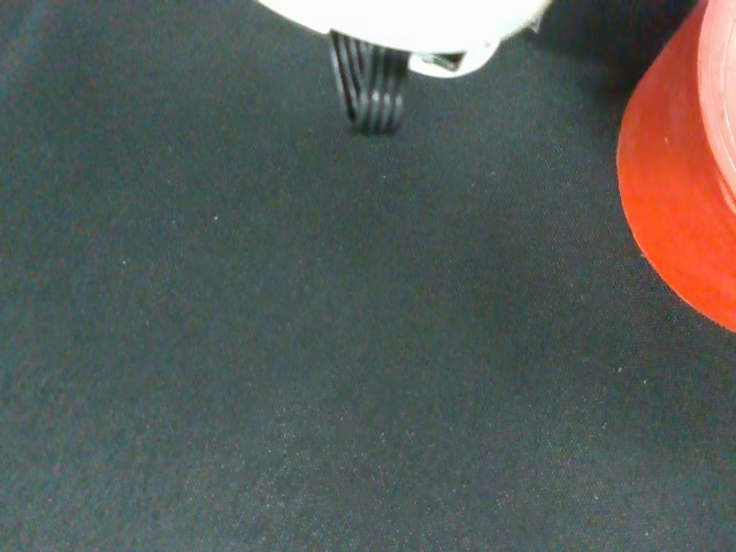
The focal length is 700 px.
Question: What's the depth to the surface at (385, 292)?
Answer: 7.1 in

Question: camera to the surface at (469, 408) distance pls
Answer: 6.9 in

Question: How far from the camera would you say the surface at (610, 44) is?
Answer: 7.6 in

